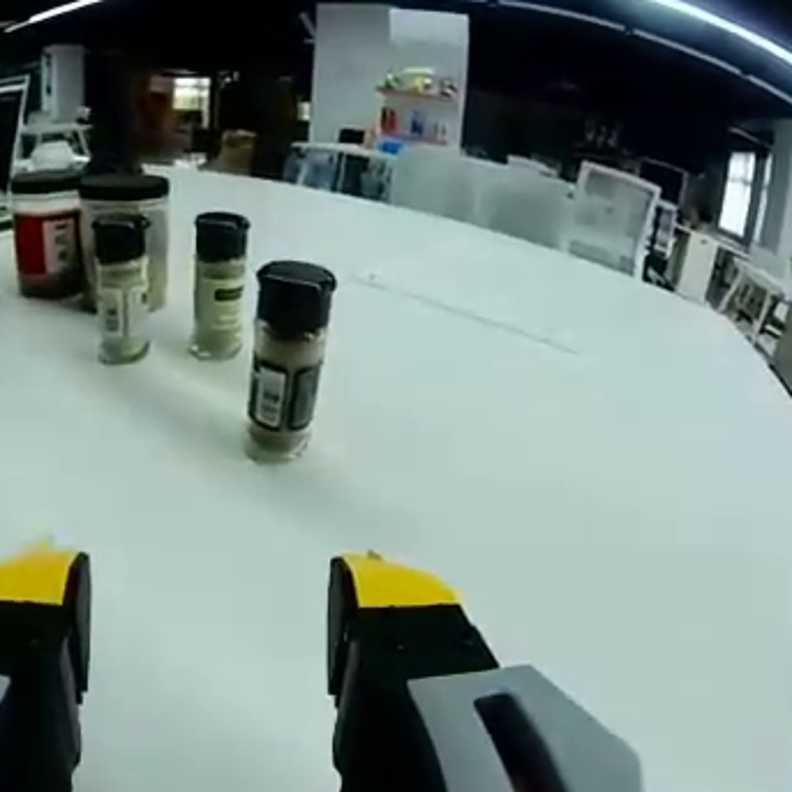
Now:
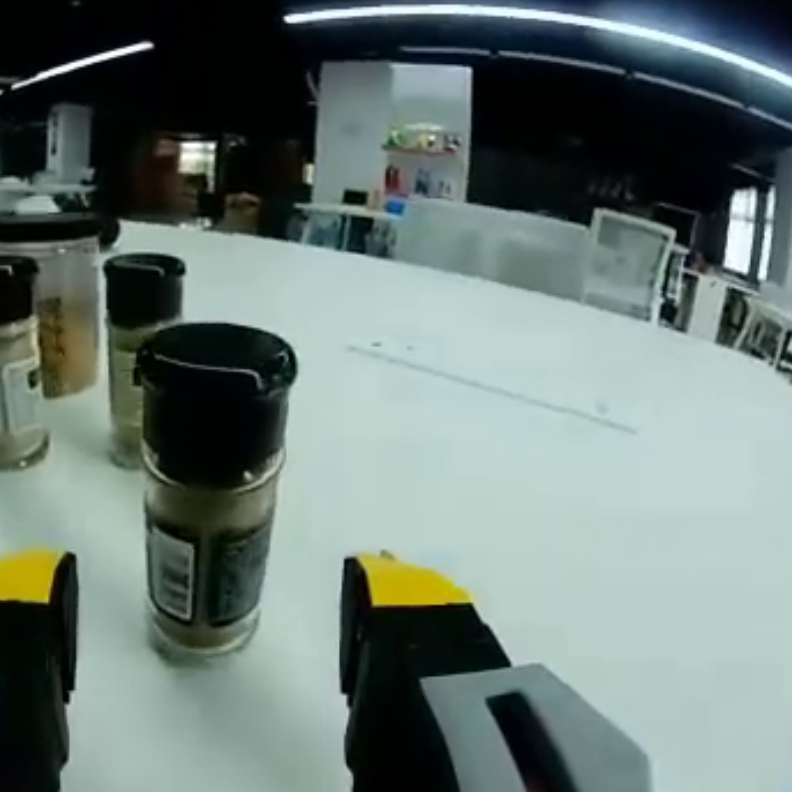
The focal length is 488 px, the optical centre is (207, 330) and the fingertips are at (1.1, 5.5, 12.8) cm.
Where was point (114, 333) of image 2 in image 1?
[200, 266]
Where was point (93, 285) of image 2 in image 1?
[163, 230]
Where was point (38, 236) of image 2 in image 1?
[124, 196]
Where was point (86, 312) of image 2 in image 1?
[159, 251]
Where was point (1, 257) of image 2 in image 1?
[119, 215]
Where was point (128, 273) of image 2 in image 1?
[209, 227]
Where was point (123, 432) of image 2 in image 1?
[205, 334]
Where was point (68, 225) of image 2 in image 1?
[147, 186]
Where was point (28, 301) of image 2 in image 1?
[142, 245]
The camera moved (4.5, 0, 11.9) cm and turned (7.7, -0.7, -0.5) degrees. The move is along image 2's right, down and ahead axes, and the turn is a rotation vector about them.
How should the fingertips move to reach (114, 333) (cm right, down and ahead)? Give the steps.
Match in image 1: (200, 266)
Lens distortion: small
Without the rotation = (200, 266) rotated by (-7.7, 0.7, 0.5) degrees = (206, 332)
Parallax in x = 206 - 114 = 92 px
Pixels from centre = 206 - 207 = -1 px
Depth = (focal length × move right - pixels from centre × move ahead) / parallax = (488 × 4.5 - (-1) × 11.9) / 92 = (2196 - (-11.9)) / 92 = 2207.9 / 92 = 24.0 cm
Right of the camera = (x - centre x) × depth / focal length = (114 - 207) × 24.0 / 488 = -4.6 cm
Down from the camera = (y - centre y) × depth / focal length = (333 - 330) × 24.0 / 488 = 0.1 cm
From the fingertips = (right, down, depth) - fingertips = (-4.6, 0.1, 24.0) - (1.1, 5.5, 12.8) = (-5.7, -5.4, 11.2) cm
Between the fingers? no
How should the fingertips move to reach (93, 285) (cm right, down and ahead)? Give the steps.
Match in image 1: (163, 230)
Lens distortion: small
Without the rotation = (163, 230) rotated by (-7.7, 0.7, 0.5) degrees = (170, 297)
Parallax in x = 170 - 93 = 77 px
Pixels from centre = 170 - 207 = -37 px
Depth = (focal length × move right - pixels from centre × move ahead) / parallax = (488 × 4.5 - (-37) × 11.9) / 77 = (2196 - (-440.3)) / 77 = 2636.3 / 77 = 34.2 cm
Right of the camera ≈ -8.2 cm
Down from the camera ≈ -3.3 cm
From the fingertips = (right, down, depth) - fingertips = (-8.2, -3.3, 34.2) - (1.1, 5.5, 12.8) = (-9.3, -8.8, 21.4) cm
Between the fingers? no
